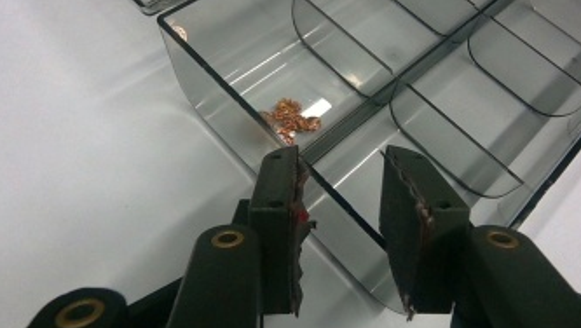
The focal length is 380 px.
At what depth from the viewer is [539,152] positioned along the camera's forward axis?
0.17m

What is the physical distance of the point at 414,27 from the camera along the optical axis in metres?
0.19

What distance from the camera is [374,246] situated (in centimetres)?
8.7

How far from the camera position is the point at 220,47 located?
173 millimetres

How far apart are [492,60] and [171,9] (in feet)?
0.50

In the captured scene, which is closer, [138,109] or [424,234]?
[424,234]

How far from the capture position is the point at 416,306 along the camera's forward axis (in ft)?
0.25

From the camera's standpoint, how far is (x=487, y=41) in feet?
0.62

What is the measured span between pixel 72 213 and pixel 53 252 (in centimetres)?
1.4

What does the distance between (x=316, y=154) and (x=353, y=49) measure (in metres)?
0.06

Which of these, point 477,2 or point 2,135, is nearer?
point 2,135

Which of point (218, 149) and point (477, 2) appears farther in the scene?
point (477, 2)

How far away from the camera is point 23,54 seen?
16.9 centimetres

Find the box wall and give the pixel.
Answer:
(225, 110)

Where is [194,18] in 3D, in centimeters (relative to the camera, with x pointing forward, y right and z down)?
(13.4, -3.3, -5.1)

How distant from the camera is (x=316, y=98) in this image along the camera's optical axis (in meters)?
0.17

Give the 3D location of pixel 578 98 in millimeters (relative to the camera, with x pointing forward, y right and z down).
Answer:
(179, 142, -32)

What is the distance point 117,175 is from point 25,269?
0.141 feet
